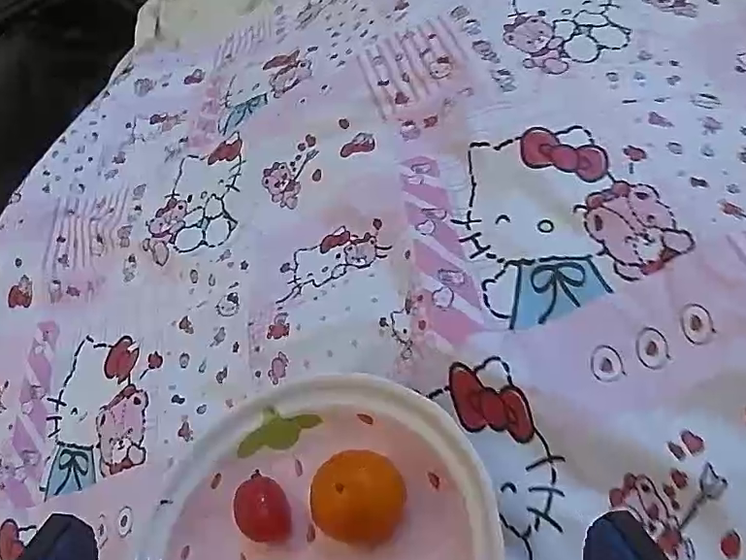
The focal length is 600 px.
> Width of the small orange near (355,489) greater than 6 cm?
no
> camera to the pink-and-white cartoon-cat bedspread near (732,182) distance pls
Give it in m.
The depth is 0.240 m.
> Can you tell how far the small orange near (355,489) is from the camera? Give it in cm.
Around 25.4 cm.
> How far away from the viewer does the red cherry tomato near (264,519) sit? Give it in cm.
The red cherry tomato near (264,519) sits about 28.3 cm away.
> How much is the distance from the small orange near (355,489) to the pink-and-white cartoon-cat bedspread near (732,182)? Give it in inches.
About 9.3 in apart.
